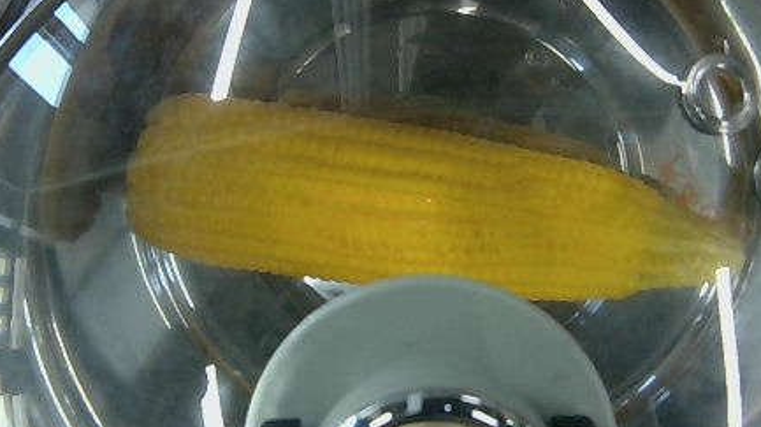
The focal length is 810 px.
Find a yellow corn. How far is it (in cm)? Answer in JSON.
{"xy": [238, 183], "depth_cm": 22.7}
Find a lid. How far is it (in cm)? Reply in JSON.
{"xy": [503, 65], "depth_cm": 23.3}
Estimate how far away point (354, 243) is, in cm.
23.1
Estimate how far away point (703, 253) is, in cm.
22.0
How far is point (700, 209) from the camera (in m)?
0.224
